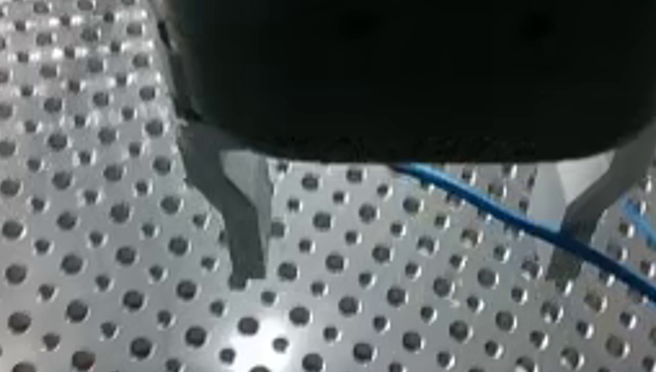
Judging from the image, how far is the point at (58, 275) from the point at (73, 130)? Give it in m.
0.070 metres or so.
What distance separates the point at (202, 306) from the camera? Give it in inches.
Roughly 11.7 inches.
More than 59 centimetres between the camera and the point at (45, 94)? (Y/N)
N
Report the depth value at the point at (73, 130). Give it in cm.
Estimated at 33.9 centimetres.
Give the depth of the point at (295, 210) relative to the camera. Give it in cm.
33.2 centimetres or so.
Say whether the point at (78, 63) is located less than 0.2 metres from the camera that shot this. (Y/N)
N
